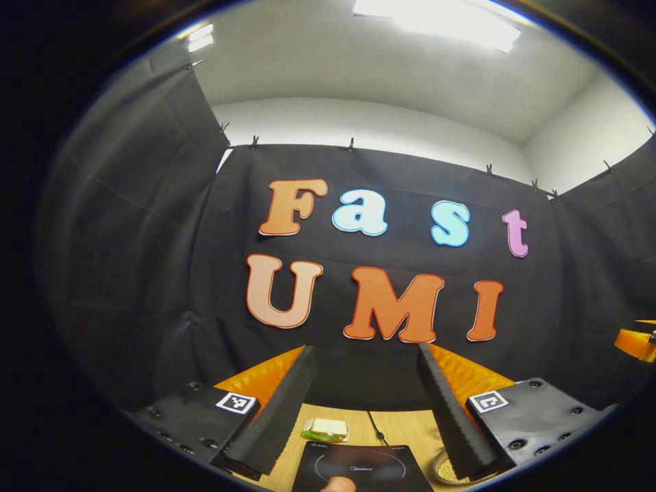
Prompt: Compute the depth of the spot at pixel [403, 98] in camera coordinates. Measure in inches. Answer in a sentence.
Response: The z-distance from the camera to the spot at pixel [403, 98] is 90.3 inches.

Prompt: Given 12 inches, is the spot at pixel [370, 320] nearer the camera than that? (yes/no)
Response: No

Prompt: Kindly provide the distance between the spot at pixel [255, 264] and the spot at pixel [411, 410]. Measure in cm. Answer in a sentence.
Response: The vector from the spot at pixel [255, 264] to the spot at pixel [411, 410] has a length of 92.3 centimetres.

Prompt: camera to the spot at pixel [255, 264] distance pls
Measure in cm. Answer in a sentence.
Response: The camera sees the spot at pixel [255, 264] at a depth of 82.5 centimetres.

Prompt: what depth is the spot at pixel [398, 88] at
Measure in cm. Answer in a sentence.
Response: The spot at pixel [398, 88] sits 212.0 centimetres from the camera.

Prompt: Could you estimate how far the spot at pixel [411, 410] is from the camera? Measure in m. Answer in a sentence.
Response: Along the camera's viewing axis, the spot at pixel [411, 410] is 0.591 metres out.

